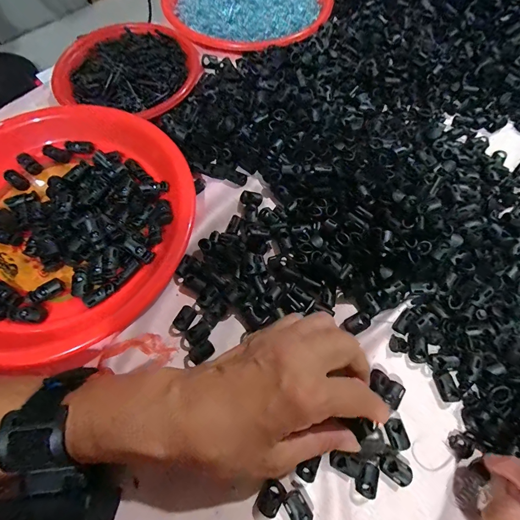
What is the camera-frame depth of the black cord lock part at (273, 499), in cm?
20.8
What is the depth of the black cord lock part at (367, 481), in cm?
21.2
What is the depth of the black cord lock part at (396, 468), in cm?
21.5
